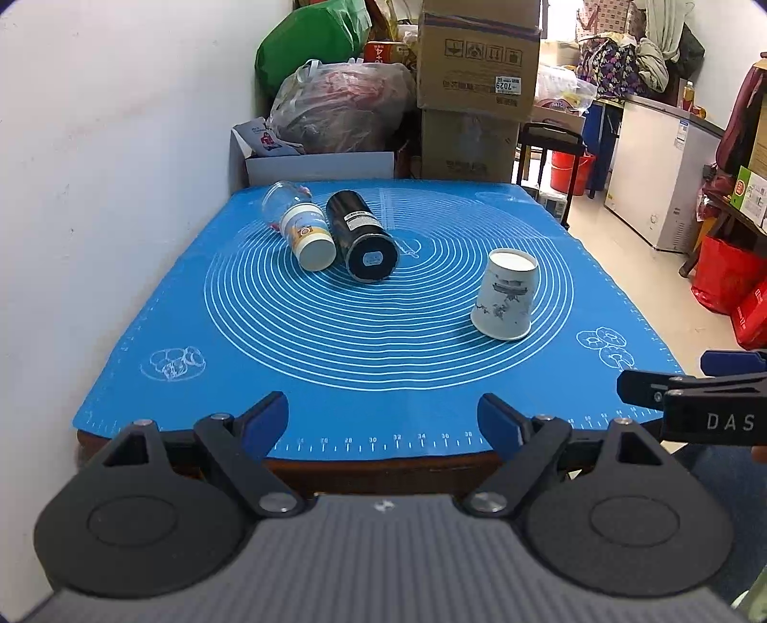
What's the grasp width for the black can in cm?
6.0 cm
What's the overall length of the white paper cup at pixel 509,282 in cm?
9.6 cm
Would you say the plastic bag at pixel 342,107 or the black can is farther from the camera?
The plastic bag
